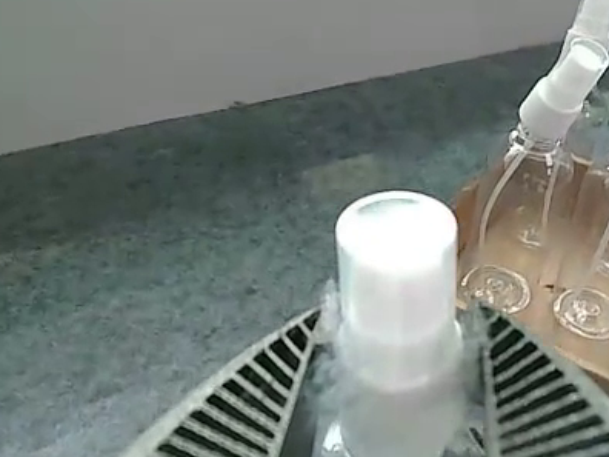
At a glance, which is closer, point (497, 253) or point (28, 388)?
point (28, 388)

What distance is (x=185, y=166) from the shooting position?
460mm

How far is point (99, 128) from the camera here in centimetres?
49.3

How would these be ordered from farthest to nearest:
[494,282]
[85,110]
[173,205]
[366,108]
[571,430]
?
[366,108]
[85,110]
[173,205]
[494,282]
[571,430]

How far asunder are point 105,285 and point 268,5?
240mm

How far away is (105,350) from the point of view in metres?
0.340

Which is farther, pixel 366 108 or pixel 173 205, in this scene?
pixel 366 108

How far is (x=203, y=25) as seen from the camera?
486 mm

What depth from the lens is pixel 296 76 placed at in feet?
1.789

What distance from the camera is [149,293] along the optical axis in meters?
0.370

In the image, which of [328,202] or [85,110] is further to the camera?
[85,110]

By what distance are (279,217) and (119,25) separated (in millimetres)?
166

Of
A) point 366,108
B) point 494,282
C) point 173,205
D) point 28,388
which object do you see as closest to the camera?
point 28,388

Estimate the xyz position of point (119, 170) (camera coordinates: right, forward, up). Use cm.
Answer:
(-11.7, 45.6, 3.7)

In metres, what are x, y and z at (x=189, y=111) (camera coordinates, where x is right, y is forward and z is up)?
(-0.084, 0.519, 0.086)

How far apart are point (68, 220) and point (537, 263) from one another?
270 millimetres

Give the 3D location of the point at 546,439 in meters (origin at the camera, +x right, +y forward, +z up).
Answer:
(0.032, 0.089, -0.028)

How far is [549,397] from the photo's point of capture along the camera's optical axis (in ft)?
0.314

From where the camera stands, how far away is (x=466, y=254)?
384mm

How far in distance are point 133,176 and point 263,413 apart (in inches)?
14.31

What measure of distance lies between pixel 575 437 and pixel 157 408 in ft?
0.820

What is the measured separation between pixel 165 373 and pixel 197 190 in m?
0.144

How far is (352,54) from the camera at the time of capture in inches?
22.02
